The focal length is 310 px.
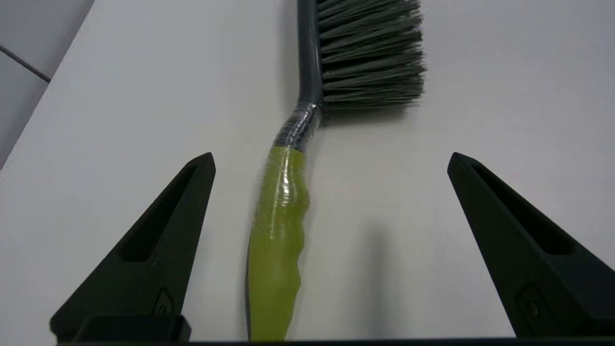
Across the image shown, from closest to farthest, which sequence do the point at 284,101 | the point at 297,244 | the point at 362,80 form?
the point at 297,244 → the point at 362,80 → the point at 284,101

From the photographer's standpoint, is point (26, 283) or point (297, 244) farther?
point (26, 283)

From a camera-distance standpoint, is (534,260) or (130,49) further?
(130,49)

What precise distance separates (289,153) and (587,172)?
6.76 inches

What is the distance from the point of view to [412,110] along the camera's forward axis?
8.11 inches

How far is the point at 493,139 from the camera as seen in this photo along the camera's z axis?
192 millimetres

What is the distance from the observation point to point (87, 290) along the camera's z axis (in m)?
0.066

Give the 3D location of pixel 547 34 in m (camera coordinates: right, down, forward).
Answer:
(0.159, -0.097, 0.208)

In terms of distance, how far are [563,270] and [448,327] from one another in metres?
0.110

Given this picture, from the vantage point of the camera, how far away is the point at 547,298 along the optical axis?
0.236 feet

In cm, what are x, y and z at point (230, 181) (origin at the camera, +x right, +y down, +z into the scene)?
(-5.5, 0.3, 21.0)

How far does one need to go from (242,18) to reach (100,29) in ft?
0.447

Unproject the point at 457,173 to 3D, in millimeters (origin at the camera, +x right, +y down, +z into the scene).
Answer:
(55, -1, 117)

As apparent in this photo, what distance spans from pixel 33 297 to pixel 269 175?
0.597 ft

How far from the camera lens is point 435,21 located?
225 mm

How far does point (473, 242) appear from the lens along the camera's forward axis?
0.174 metres

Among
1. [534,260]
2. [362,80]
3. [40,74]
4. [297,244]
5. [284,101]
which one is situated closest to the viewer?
[534,260]

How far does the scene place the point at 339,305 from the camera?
0.572 ft

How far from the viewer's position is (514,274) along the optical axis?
8.3cm

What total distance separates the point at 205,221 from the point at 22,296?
0.132 metres

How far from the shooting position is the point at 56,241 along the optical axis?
0.701 ft

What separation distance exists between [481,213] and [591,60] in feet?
0.590

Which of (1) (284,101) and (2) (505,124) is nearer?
(2) (505,124)
